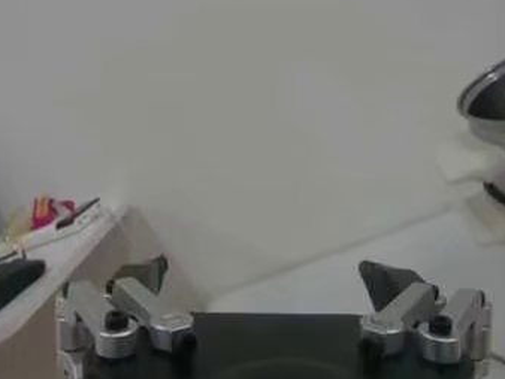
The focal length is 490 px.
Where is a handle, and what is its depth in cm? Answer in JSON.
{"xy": [471, 160], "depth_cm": 37.6}
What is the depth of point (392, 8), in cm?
66.8
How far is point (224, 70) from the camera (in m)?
0.719
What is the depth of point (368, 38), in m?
0.682
